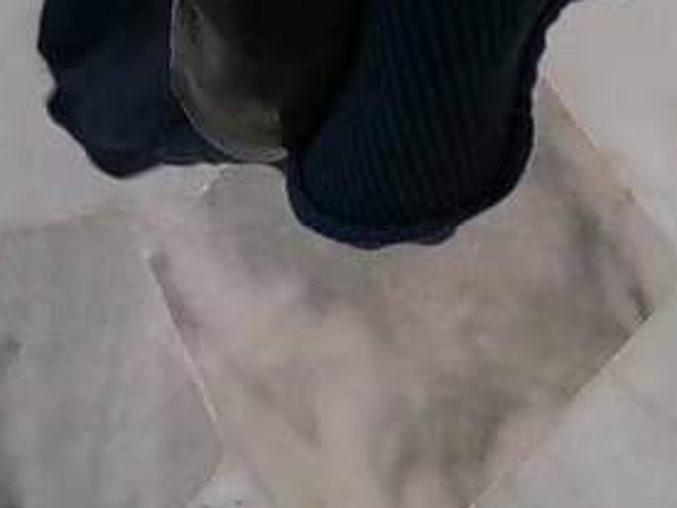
Next, the distance between the surface at 177,322 and the surface at 607,163.
A. 22.5 inches B. 12.0 inches
Answer: B
Checking: how far is the surface at 619,187 from my camera right now?
A. 42.3 inches B. 16.3 inches C. 26.2 inches
Answer: C
If I'm looking through this camera, how far away is the surface at 266,359?
A. 26.2 inches B. 15.4 inches
Answer: A
